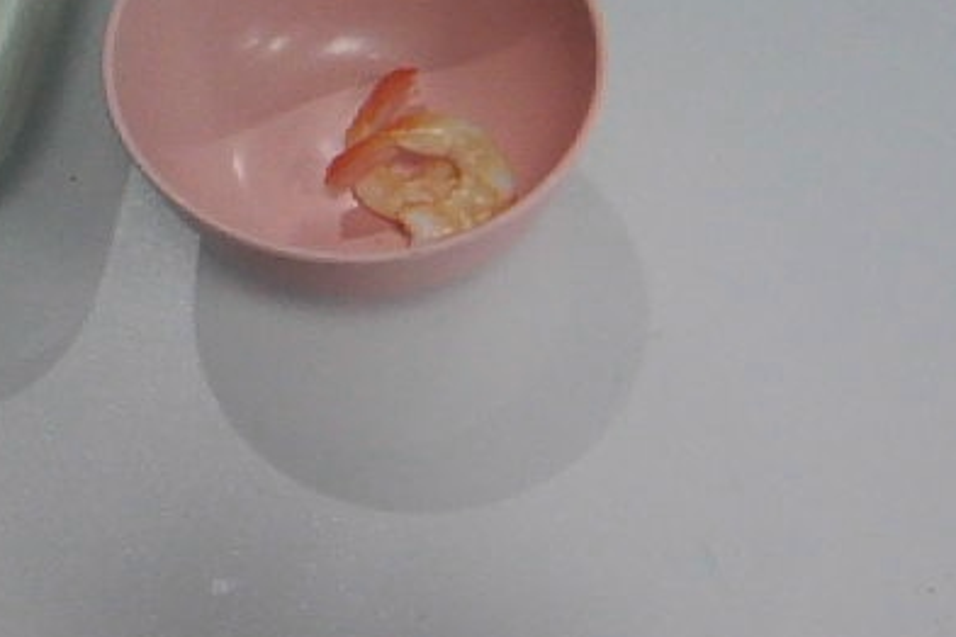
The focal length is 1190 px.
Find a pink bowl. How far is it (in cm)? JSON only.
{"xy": [263, 15], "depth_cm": 35.9}
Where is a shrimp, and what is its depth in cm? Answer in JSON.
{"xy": [426, 168], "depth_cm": 35.5}
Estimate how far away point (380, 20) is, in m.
0.372
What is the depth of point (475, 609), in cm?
32.6
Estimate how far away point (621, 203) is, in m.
0.377
